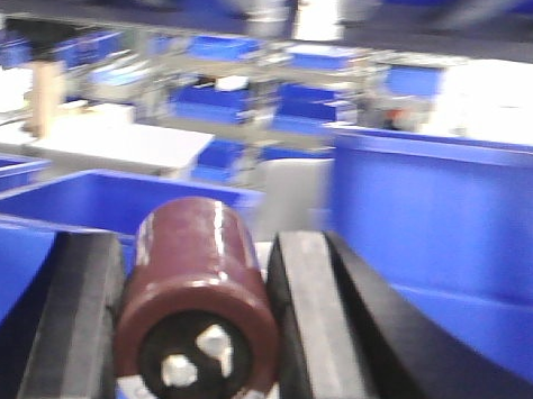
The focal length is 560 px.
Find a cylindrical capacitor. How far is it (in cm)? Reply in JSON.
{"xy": [196, 336], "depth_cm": 10.2}
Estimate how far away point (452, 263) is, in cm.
55.0
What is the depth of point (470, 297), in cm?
54.5
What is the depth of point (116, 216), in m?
1.072
